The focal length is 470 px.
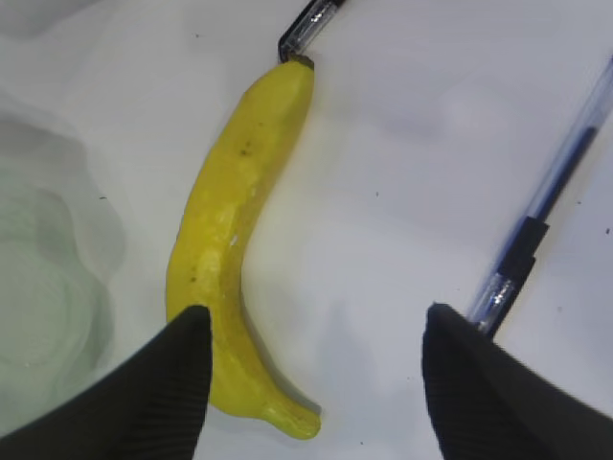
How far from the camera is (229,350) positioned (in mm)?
245

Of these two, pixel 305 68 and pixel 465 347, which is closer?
pixel 465 347

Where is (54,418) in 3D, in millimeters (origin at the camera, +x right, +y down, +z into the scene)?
(-38, 31, 71)

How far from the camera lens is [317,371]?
10.30 inches

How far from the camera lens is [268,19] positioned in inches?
10.13

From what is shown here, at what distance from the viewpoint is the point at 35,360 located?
331mm

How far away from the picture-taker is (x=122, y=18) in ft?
0.949

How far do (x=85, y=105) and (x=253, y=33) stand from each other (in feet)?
0.405

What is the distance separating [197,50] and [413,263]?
6.72 inches

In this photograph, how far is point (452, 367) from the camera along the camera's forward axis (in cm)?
9.7

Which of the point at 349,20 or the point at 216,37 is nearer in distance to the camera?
the point at 349,20

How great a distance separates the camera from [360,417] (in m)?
0.255

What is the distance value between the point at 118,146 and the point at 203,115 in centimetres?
6.4

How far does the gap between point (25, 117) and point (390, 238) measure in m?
0.258

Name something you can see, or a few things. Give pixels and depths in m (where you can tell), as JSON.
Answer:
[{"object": "banana", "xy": [235, 220], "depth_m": 0.235}, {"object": "glass plate", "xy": [38, 288]}]

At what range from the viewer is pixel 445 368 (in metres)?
0.100

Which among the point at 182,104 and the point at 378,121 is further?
the point at 182,104

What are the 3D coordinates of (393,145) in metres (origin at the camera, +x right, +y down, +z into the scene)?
(0.044, -0.035, 0.239)
